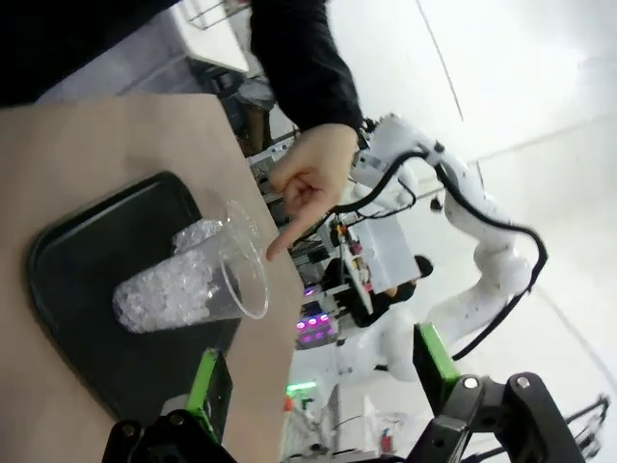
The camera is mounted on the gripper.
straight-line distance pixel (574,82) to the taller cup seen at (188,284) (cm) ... 494
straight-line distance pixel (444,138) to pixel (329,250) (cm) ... 234
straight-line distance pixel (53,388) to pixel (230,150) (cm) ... 68
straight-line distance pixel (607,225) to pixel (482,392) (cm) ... 476
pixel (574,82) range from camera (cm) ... 319
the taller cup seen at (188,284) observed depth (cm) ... 29
